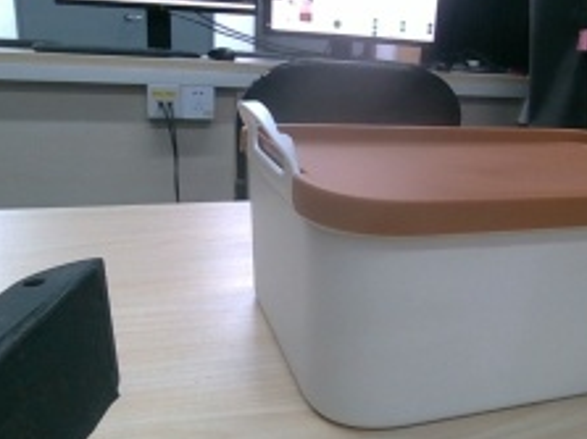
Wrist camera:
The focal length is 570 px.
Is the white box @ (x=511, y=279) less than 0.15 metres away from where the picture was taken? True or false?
False
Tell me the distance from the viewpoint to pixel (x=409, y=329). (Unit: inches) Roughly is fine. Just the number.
8
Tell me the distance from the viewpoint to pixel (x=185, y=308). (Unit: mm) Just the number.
338
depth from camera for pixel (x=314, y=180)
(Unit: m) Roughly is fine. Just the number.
0.20
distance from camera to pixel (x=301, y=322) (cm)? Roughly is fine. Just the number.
24
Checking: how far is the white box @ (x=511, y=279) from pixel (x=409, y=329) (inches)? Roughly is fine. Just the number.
2
